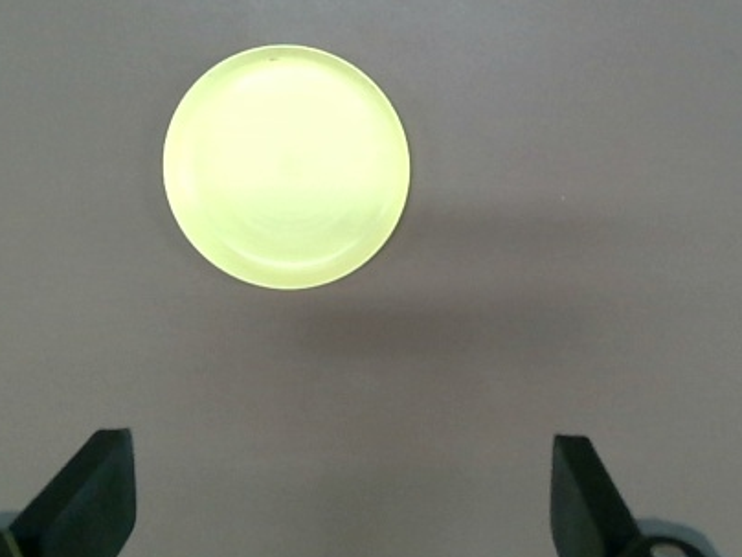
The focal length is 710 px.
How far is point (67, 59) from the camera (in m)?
0.544
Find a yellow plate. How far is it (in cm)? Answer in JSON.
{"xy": [287, 168], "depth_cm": 55.3}
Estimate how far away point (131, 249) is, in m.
0.563
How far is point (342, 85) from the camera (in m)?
0.545
